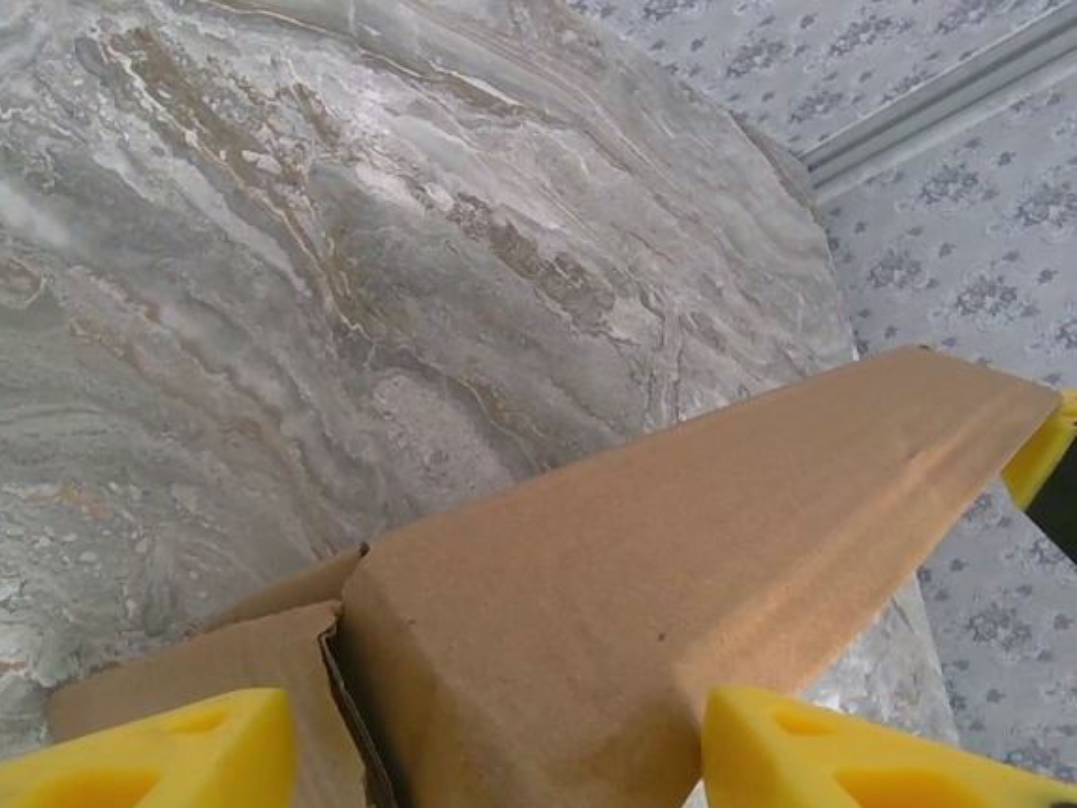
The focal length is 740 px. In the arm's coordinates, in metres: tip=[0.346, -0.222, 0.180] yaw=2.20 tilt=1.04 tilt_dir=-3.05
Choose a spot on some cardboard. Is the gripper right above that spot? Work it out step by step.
Cardboard: at (532, 647)
Spot straight below the gripper: (495, 729)
Gap right in the picture ~ 0.004 m
Gap up in the picture ~ 0.011 m
Picture right, in the arm's axes = (cos(yaw), sin(yaw)) = (cos(2.20), sin(2.20)) = (-0.589, 0.808)
Picture up, in the arm's axes = (-sin(yaw), cos(yaw)) = (-0.808, -0.589)
Move = gap right * picture right + gap up * picture up = 0.004 * (-0.589, 0.808) + 0.011 * (-0.808, -0.589) = (-0.011, -0.003) m
New position = tip + move = (0.346, -0.222) + (-0.011, -0.003) = (0.335, -0.225) m
Length of the move = sqrt((-0.011)**2 + (-0.003)**2) = 0.011 m
Lined up (within 0.02 m)? 0.011 < 0.02, so yes
